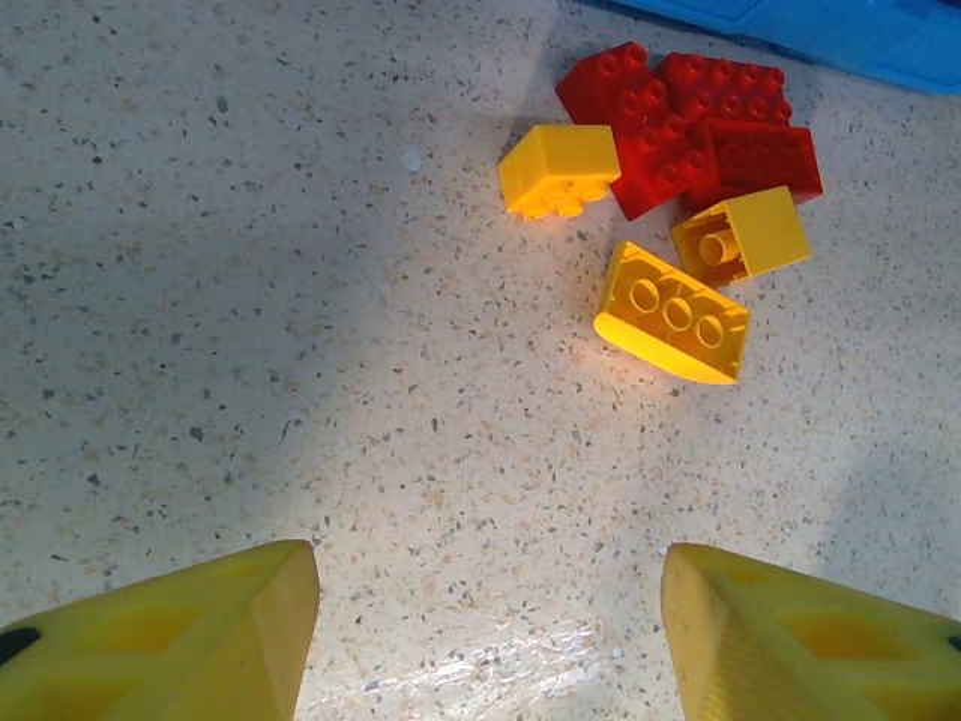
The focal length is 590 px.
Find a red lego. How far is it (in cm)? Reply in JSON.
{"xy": [706, 86], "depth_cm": 24.7}
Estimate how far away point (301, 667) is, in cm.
8.8
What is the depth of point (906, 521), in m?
0.28
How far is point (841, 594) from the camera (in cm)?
7.1
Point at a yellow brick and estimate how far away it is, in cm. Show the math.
Location: (748, 236)
Endpoints: (727, 200), (752, 276)
Size in pixels = sqrt((752 - 727)**2 + (276 - 200)**2) = 80 px
Real size ~ 3.1 cm
Depth = focal length * real size / size in pixels = 590 * 3.1 / 80 = 22.9 cm
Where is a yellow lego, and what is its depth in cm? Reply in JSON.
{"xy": [562, 168], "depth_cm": 19.6}
